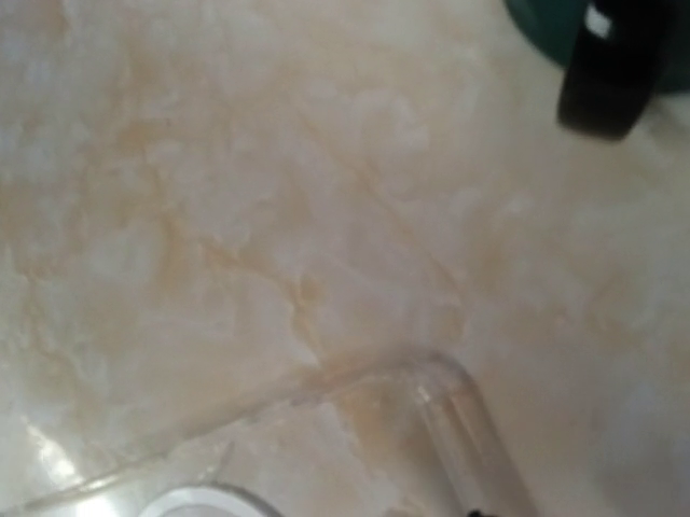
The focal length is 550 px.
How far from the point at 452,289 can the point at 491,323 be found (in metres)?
0.013

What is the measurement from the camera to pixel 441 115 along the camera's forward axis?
0.152m

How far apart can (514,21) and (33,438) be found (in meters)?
0.197

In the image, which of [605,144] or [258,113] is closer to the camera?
[605,144]

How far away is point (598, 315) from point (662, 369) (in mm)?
21

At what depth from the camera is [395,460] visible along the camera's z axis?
0.434ft

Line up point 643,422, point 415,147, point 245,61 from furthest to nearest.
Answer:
point 245,61 > point 415,147 > point 643,422

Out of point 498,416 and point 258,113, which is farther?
point 258,113

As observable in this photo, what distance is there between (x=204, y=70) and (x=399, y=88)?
0.217ft

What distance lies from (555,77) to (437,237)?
2.32 inches

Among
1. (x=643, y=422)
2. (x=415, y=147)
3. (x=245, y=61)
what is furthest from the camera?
(x=245, y=61)

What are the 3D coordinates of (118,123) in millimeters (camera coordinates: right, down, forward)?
(-76, -46, 177)

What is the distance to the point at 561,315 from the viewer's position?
0.432 ft

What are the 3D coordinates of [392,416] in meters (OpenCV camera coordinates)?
(0.013, 0.040, 0.135)

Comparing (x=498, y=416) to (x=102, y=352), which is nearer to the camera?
(x=498, y=416)

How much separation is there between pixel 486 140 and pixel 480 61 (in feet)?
0.085

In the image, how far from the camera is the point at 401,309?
5.56 inches

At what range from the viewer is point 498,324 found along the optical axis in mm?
135

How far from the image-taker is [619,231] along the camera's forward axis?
5.24 inches

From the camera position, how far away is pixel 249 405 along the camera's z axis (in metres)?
0.144

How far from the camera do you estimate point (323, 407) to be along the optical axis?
0.139 meters

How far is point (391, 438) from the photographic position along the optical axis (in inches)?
5.27

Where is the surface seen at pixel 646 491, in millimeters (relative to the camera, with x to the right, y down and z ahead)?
(74, 56, 117)
